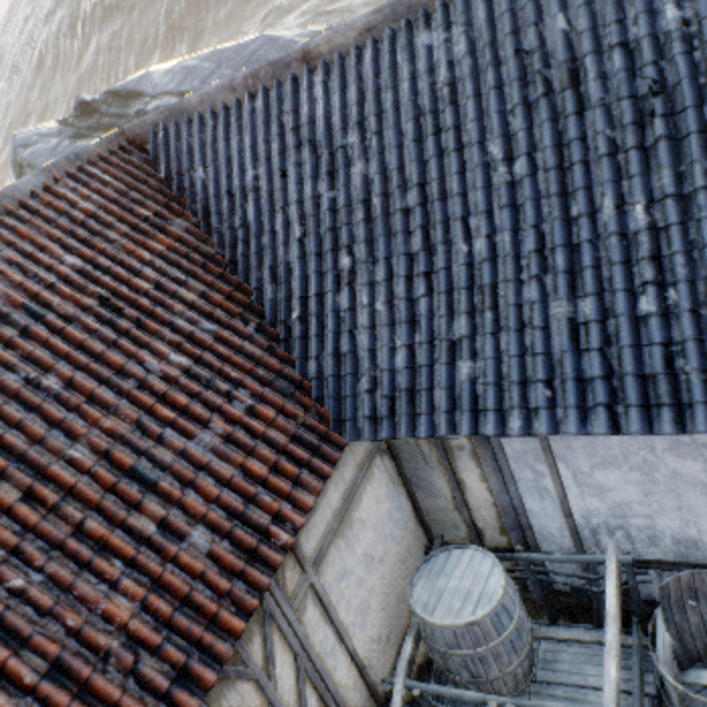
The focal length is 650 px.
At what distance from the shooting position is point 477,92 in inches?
215

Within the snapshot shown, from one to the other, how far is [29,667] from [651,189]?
5.11 metres

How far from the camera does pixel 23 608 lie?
395 cm

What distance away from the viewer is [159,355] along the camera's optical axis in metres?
5.66

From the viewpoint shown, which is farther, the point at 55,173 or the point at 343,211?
the point at 55,173

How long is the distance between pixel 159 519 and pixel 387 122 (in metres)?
3.95

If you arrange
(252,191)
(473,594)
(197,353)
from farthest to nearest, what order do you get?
(252,191) → (473,594) → (197,353)

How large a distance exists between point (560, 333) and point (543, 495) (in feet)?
7.25

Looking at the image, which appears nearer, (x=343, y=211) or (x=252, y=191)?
(x=343, y=211)

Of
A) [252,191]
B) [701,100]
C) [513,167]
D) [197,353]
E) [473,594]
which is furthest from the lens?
[252,191]

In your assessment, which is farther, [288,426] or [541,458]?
[541,458]

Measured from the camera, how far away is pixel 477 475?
22.1ft

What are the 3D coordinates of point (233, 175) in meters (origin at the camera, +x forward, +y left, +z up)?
(6.88, 1.33, 1.96)

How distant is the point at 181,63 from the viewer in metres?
22.4

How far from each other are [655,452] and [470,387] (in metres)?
1.78

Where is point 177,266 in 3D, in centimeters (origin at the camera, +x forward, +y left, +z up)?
(651, 185, 91)

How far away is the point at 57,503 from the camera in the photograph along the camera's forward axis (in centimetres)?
439

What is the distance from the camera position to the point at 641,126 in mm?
4830

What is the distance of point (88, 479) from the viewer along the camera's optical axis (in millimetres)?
4656

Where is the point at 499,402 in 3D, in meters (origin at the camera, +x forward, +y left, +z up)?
(5.17, -1.09, -0.36)

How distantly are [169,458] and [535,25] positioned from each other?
448cm

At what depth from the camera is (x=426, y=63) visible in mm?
5691

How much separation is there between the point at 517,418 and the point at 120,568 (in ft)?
10.0
